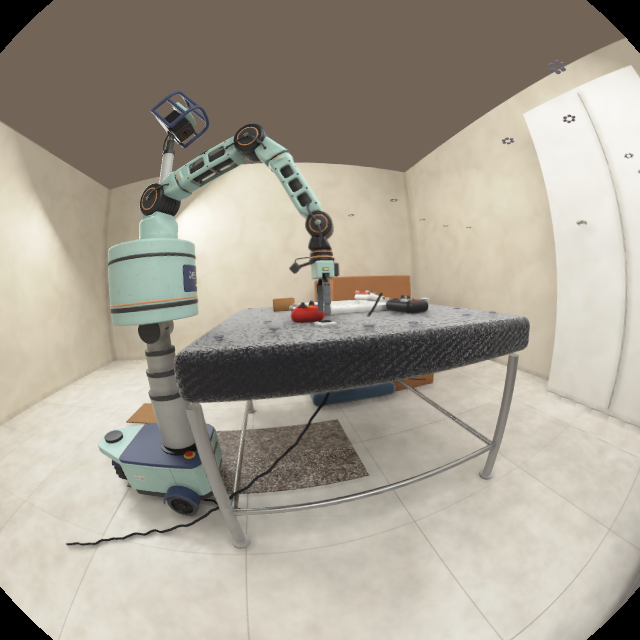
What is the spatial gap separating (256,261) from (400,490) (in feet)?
9.995

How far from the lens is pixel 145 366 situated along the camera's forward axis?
270.1 cm

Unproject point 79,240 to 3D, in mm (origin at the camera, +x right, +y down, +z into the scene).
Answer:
(-3130, -1035, 2075)

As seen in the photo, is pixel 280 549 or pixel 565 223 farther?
pixel 565 223

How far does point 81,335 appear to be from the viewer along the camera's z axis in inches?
85.70

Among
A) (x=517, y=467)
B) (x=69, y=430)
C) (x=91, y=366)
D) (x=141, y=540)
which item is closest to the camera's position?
(x=141, y=540)

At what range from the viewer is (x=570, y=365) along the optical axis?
1146mm

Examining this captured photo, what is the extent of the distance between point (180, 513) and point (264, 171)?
3.747 meters

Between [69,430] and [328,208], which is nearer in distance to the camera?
[69,430]

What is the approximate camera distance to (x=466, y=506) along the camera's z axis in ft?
2.173

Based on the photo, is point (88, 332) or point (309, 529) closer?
point (309, 529)

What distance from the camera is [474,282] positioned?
2.450 m

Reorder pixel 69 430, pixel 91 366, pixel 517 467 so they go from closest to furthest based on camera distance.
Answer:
pixel 517 467 < pixel 69 430 < pixel 91 366

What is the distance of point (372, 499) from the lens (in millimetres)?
813

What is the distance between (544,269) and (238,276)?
345.4cm

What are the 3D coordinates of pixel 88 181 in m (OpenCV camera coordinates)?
(-3.188, -1.907, 2.011)

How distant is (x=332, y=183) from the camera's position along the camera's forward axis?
3280mm

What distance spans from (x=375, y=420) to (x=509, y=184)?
8.014 feet

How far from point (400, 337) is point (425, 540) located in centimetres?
72.7

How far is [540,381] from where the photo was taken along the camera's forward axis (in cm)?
153.3

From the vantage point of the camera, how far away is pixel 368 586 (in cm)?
42.2

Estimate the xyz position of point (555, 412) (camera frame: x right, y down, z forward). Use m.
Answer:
(1.561, 0.613, 1.059)

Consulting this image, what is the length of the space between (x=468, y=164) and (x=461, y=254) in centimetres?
110.2
